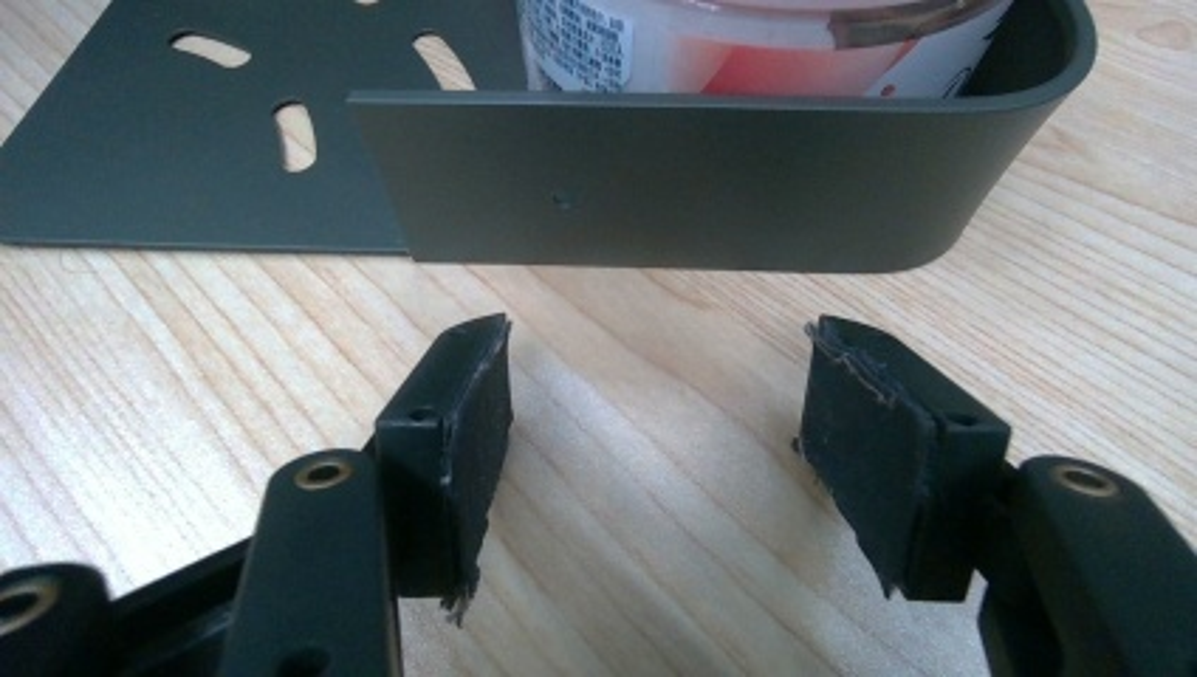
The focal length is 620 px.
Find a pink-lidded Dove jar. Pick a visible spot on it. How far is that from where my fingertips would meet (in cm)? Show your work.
Where the fingertips would meet: at (646, 373), depth ≈ 11.2 cm
Pink-lidded Dove jar: at (763, 49), depth ≈ 8.8 cm
Ahead = object depth − fingertip depth = 8.8 − 11.2 = -2.4 cm
Right of the fingertips ≈ 1.5 cm
Down from the fingertips ≈ -4.8 cm
Distance = √(ahead² + right² + down²) = √((-2.4)² + 1.5² + (-4.8)²) = 5.6 cm
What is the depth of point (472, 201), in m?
0.111
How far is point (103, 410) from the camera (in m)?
0.112
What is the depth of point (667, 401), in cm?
11.2
